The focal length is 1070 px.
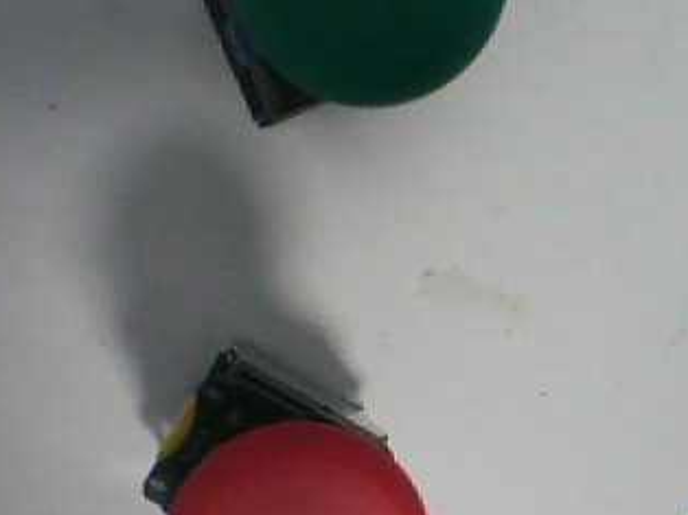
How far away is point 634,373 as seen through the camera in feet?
0.786

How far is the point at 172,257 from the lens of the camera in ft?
0.742

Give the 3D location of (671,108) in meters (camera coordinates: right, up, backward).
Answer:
(0.072, 0.033, -0.237)

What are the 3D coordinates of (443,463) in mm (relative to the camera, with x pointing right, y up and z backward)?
(22, -46, -236)

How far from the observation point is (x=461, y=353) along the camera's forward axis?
23.5 centimetres

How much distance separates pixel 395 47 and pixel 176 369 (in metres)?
0.101

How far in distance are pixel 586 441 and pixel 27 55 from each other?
14.5 cm

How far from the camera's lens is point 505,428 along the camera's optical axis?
0.237 m

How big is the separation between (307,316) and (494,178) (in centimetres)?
5.0

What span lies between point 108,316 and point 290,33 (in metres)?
0.095

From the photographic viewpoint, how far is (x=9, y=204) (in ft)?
0.726

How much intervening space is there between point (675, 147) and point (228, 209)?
9.9 centimetres

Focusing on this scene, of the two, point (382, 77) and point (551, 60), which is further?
point (551, 60)

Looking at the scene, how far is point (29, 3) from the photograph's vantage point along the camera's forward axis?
22.0 centimetres

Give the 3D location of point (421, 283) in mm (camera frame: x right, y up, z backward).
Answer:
(17, -6, -233)

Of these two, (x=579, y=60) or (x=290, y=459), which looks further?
(x=579, y=60)

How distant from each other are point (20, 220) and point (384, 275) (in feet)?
0.250

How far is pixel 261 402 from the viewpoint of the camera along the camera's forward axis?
7.33 inches

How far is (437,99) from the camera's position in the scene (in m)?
0.231

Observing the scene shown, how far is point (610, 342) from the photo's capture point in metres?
0.238

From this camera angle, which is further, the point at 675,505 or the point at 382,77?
the point at 675,505
